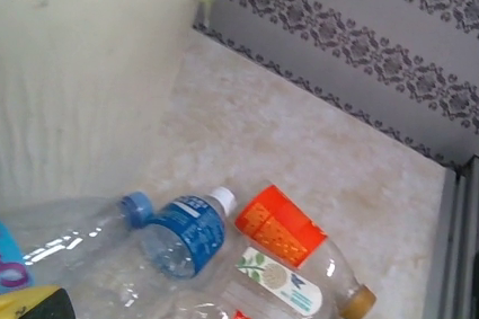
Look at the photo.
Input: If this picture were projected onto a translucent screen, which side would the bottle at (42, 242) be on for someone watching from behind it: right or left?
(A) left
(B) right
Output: (B) right
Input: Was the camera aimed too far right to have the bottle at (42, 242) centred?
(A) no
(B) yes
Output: (B) yes
